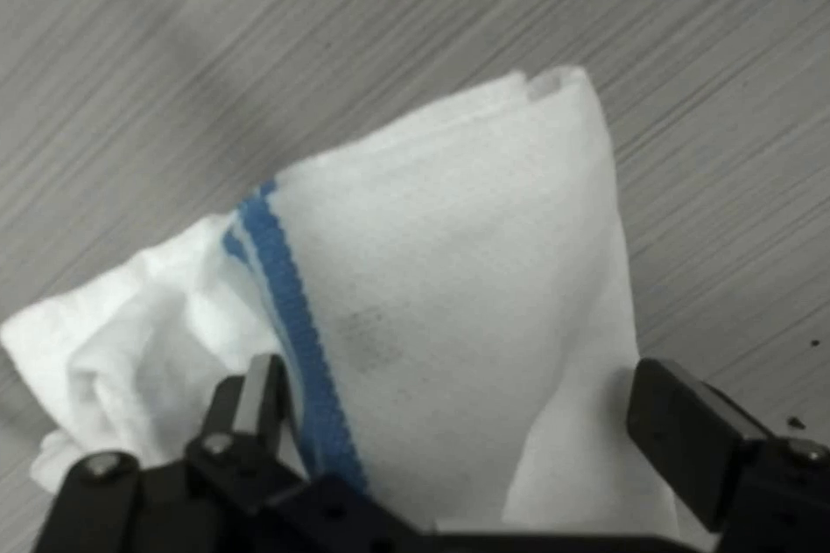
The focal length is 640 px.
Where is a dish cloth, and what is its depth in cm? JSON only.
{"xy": [415, 265], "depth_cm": 12.6}
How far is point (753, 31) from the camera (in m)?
0.14
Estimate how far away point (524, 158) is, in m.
0.13
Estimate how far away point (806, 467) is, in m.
0.11
